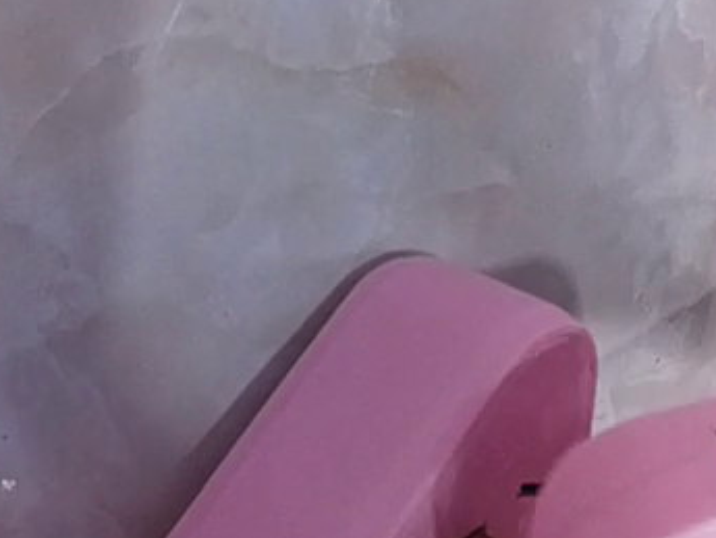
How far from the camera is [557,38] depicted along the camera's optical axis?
11.5cm

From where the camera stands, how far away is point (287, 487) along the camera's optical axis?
89mm

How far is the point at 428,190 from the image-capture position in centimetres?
11.3

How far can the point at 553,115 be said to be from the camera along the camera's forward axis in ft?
0.393

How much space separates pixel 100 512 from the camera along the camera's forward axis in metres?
0.102

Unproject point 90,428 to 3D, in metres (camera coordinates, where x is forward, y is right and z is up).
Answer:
(0.097, -0.038, -0.022)

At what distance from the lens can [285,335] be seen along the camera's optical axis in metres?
0.109

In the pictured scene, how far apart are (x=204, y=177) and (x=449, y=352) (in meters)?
0.039

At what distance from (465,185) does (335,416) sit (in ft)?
0.146

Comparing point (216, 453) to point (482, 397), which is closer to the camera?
point (482, 397)

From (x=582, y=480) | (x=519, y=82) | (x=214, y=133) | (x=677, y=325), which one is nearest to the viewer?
(x=582, y=480)

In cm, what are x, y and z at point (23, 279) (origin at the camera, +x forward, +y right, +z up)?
(8.6, -4.2, -0.1)

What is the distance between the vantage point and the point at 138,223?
0.092 metres

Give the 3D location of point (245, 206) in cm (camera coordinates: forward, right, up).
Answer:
(9.9, -1.5, 0.8)

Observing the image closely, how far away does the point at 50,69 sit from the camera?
0.263ft

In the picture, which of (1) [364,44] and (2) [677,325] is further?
(2) [677,325]

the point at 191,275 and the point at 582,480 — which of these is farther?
the point at 191,275

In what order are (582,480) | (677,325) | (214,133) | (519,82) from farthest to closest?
(677,325) → (519,82) → (214,133) → (582,480)

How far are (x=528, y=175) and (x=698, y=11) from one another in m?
0.053

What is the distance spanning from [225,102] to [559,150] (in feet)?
0.199

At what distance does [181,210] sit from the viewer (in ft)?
0.310

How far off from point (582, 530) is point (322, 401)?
40 millimetres
